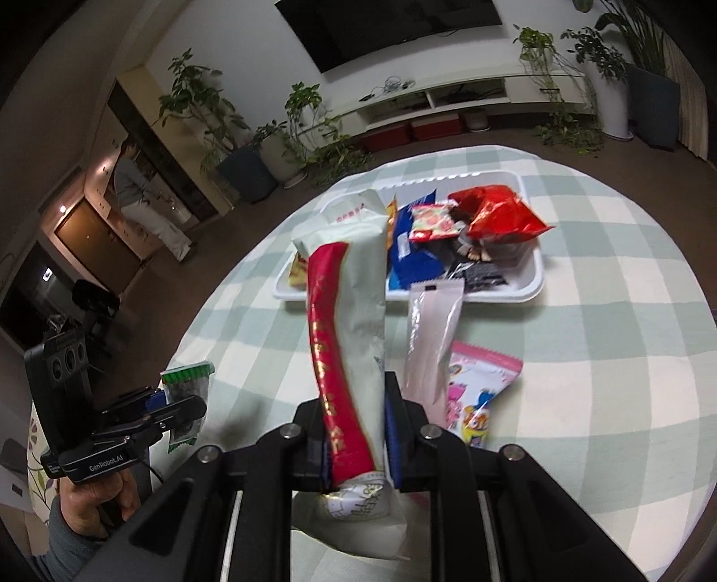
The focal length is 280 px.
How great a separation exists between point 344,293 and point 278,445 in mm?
67

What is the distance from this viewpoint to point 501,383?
5.49 inches

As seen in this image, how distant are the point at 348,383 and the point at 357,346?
17mm

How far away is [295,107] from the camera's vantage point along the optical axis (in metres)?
1.54

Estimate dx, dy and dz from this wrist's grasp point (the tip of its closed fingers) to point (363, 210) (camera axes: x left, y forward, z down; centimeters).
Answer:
(-0.1, 0.9, -8.9)

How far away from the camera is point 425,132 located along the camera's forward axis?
1581 millimetres

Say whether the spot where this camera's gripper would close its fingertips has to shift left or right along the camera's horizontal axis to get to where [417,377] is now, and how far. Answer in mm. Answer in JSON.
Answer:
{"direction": "right", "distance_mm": 37}

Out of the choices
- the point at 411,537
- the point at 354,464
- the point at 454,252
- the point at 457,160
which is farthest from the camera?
the point at 457,160

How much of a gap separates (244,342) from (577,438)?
1.107 feet

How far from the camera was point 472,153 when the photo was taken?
368 millimetres

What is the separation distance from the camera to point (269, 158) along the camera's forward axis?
1852 mm

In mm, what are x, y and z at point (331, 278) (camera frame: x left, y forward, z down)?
(12, 115, -13)

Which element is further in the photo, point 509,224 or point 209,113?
point 209,113

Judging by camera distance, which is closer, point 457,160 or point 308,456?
point 308,456

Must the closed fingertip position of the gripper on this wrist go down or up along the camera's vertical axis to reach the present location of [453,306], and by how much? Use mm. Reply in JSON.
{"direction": "up", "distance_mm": 39}

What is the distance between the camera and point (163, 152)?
1.96m

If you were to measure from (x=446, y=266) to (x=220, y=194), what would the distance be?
2947mm

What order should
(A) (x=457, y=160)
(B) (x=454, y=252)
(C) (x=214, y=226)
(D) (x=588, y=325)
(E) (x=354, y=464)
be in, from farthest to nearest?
(C) (x=214, y=226)
(A) (x=457, y=160)
(B) (x=454, y=252)
(D) (x=588, y=325)
(E) (x=354, y=464)

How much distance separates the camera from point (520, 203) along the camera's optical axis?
0.580 feet

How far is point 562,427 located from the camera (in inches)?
4.97

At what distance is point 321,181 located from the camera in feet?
6.03

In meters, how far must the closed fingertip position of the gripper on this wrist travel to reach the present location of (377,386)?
0.03

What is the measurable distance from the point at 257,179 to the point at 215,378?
2242 millimetres

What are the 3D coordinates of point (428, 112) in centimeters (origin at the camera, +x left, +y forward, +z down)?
(-44.9, 139.9, -127.3)

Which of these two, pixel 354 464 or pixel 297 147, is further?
pixel 297 147

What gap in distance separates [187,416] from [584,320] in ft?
1.01

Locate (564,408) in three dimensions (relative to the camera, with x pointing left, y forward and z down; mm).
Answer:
(-133, 132, 64)
